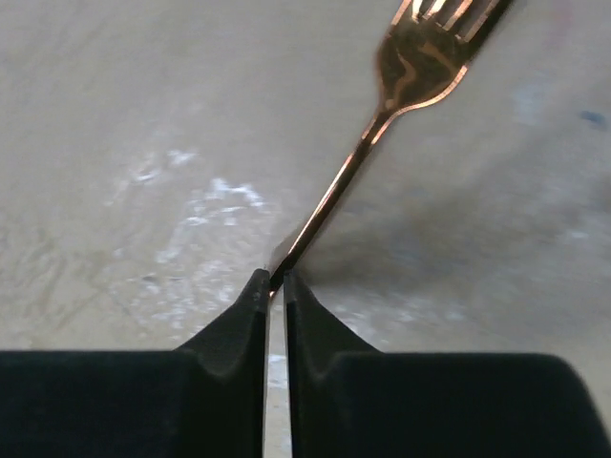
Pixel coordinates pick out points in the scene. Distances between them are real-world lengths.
distance from pixel [158, 252] to pixel [417, 148] is roughly 10.6 cm
Of the two, pixel [158, 252] and pixel [222, 61], the one nearest the camera is pixel [222, 61].
Comparing pixel [314, 151] with pixel [564, 88], the object at greater depth is pixel [314, 151].
Measured point to point, pixel [314, 151] and pixel [370, 108] are 2.2 cm apart.
Pixel [564, 88] lies at a distance from pixel [54, 22] of about 16.1 cm.
